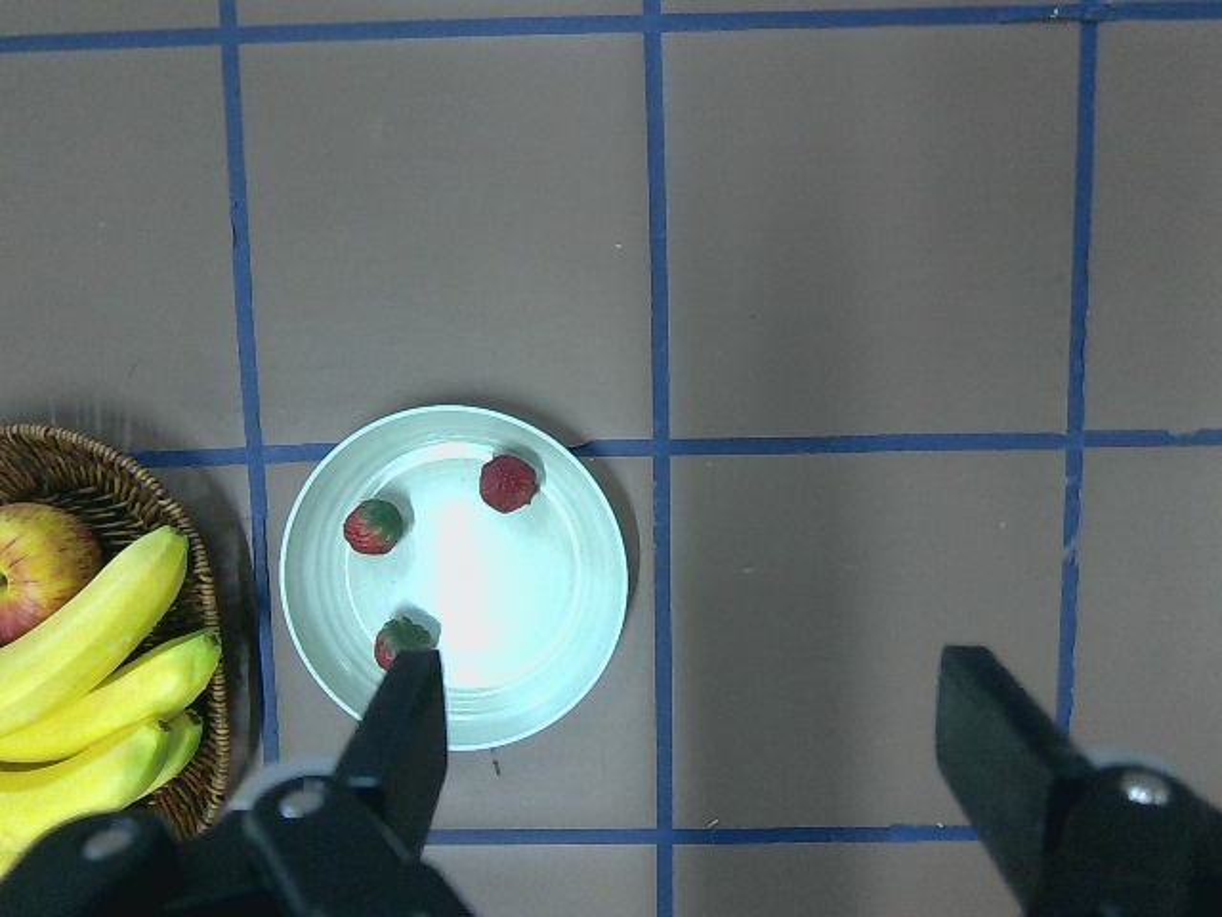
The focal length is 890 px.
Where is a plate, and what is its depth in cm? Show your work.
Position in the image: (524, 621)
Edges: (289, 518), (622, 631)
Size in pixels = sqrt((622 - 289)**2 + (631 - 518)**2) = 352 px
Real size ~ 19.9 cm
Depth = focal length * real size / size in pixels = 890 * 19.9 / 352 = 50.3 cm
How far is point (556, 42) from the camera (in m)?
0.498
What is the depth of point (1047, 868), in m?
0.078
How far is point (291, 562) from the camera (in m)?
0.509
